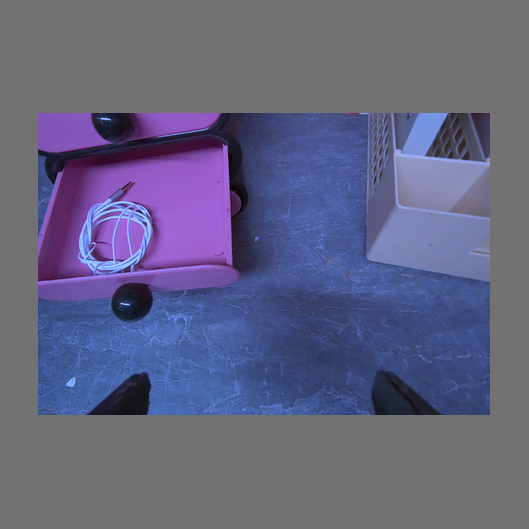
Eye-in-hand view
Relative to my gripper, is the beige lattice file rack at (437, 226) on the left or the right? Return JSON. {"answer": "right"}
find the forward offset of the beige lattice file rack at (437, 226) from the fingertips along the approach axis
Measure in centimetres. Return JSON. {"answer_cm": 13.6}
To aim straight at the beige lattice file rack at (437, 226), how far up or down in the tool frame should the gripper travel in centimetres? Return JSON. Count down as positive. {"down_cm": -1.1}
